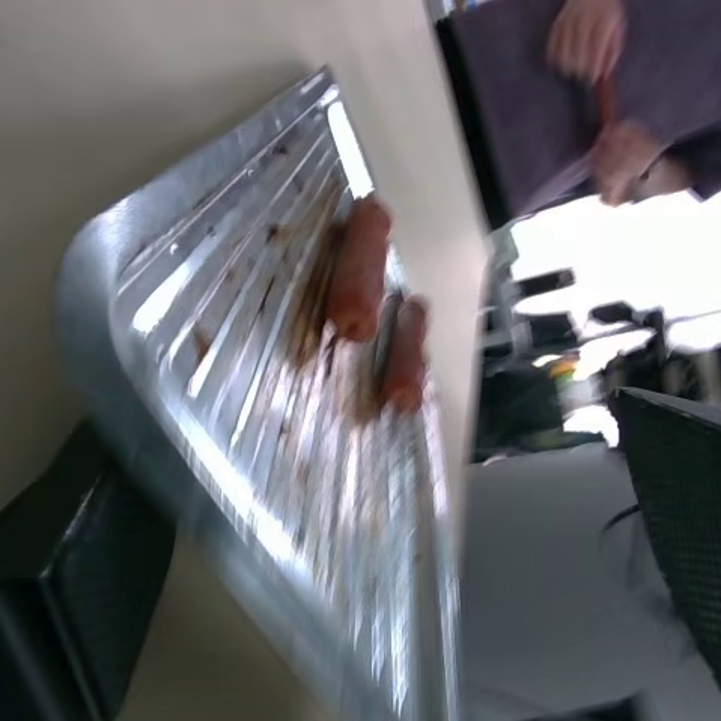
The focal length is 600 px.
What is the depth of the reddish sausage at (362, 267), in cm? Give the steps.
Real span ≈ 1.4 cm
Edges: (336, 263), (384, 272)
Span in pixels = sqrt((384 - 336)^2 + (272 - 263)^2) = 49 px
Distance from the camera = focal length * real span / span in pixels = 600 * 1.4 / 49 = 17.1 cm
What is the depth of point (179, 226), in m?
0.093
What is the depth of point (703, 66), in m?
0.840
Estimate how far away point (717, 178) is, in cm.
91.9
